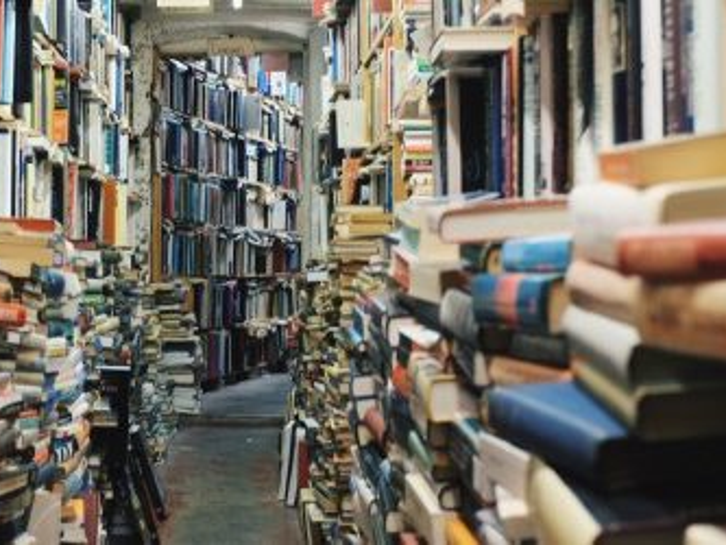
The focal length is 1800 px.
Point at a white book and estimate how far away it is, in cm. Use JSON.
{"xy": [548, 101], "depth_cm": 215.3}
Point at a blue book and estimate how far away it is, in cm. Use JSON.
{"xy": [605, 441], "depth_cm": 135.5}
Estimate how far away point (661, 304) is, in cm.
127.9
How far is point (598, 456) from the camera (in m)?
1.361
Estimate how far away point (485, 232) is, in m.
1.831
